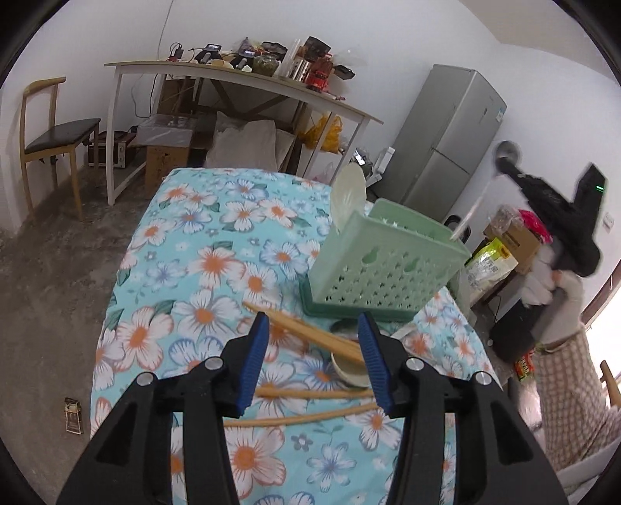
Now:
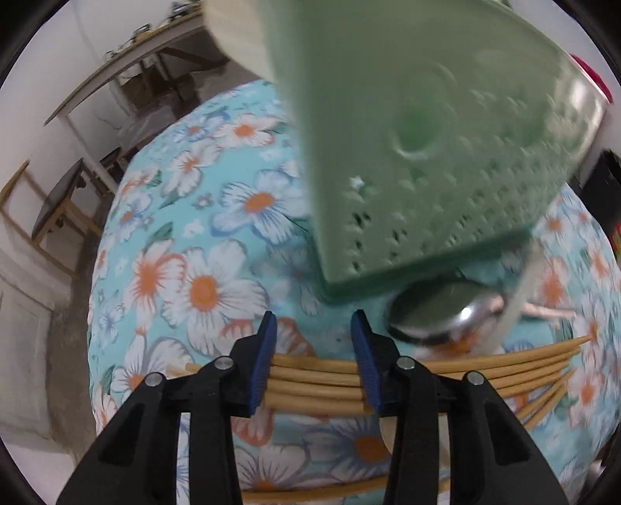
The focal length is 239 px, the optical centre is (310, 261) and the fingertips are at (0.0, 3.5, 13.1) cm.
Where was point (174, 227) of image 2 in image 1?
[233, 245]
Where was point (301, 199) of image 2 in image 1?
[303, 265]
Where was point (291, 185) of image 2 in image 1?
[299, 256]
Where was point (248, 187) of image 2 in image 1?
[279, 247]
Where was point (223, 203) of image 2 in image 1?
[265, 248]
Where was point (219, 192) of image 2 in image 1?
[264, 242]
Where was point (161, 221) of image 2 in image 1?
[224, 238]
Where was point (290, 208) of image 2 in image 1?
[297, 266]
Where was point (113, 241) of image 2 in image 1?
[171, 226]
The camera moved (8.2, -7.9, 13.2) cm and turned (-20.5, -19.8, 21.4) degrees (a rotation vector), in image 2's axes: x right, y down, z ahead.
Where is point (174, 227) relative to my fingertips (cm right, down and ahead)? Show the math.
Match in image 1: (233, 245)
Lens distortion: too large to triangulate
Depth ≈ 15.1 cm
Right of the camera ≈ -9.8 cm
Down from the camera ≈ -2.4 cm
Offset = (right, down, depth) - fingertips = (-9.8, -2.4, 15.1) - (0.0, 3.5, 13.1) = (-9.8, -5.9, 2.0) cm
Between the fingers? no
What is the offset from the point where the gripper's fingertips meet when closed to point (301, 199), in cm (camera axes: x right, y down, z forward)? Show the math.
Match in image 1: (303, 265)
Lens distortion: small
Corrected for the turn = (303, 265) rotated by (20.5, 19.8, -21.4) degrees = (374, 161)
Disparity in x = 374 - 301 = 73 px
Pixels from centre = 374 - 310 = 64 px
Depth = (focal length * move right - pixels from centre * move ahead) / disparity = (239 * 8.2 - 64 * 13.2) / 73 = (1959.8 - 844.8) / 73 = 1115 / 73 = 15.3 cm
Right of the camera = (x - centre x) * depth / focal length = (301 - 310) * 15.3 / 239 = -0.6 cm
Down from the camera = (y - centre y) * depth / focal length = (199 - 261) * 15.3 / 239 = -4.0 cm
Offset = (right, down, depth) - fingertips = (-0.6, -4.0, 15.3) - (0.0, 3.5, 13.1) = (-0.6, -7.5, 2.2) cm
Between the fingers? no
